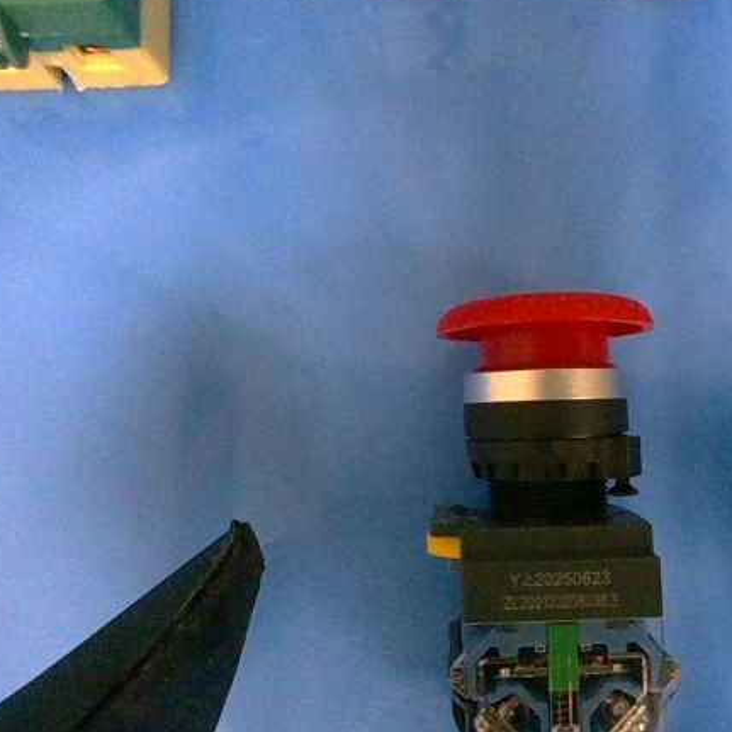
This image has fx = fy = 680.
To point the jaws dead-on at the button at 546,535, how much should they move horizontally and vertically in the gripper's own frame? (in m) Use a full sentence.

The end effector points straight at the button at 546,535 after shifting 0.004 meters to the right and 0.004 meters down.

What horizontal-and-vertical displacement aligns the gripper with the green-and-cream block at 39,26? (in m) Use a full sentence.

Centering the claw on the green-and-cream block at 39,26 means moving it 0.087 meters to the left and 0.066 meters up.

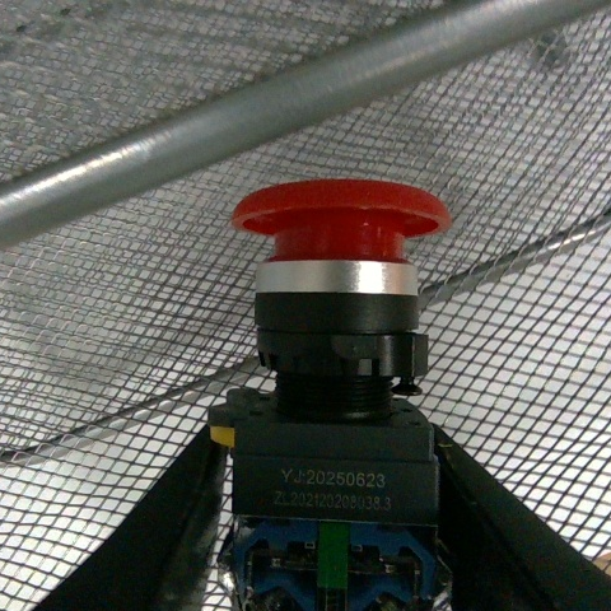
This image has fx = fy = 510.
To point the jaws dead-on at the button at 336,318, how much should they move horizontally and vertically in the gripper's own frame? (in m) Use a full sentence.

The end effector points straight at the button at 336,318 after shifting 0.001 meters to the right and 0.029 meters up.

